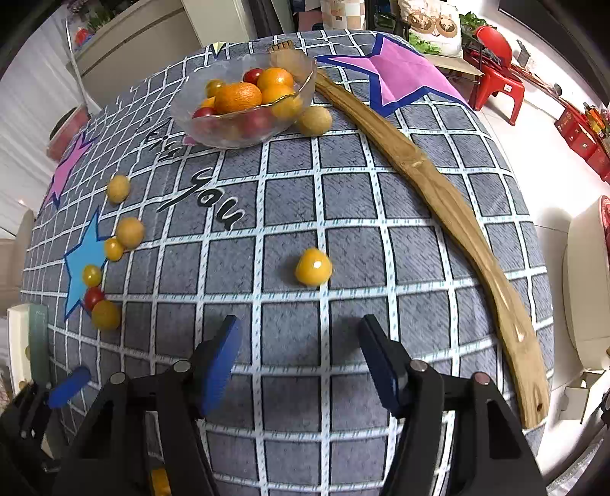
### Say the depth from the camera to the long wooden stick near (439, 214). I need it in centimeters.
12.9 centimeters

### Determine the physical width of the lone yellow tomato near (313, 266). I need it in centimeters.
2.0 centimeters

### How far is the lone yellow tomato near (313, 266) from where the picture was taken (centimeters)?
12.3 centimeters

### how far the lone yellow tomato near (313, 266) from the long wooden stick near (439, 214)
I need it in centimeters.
8.8 centimeters

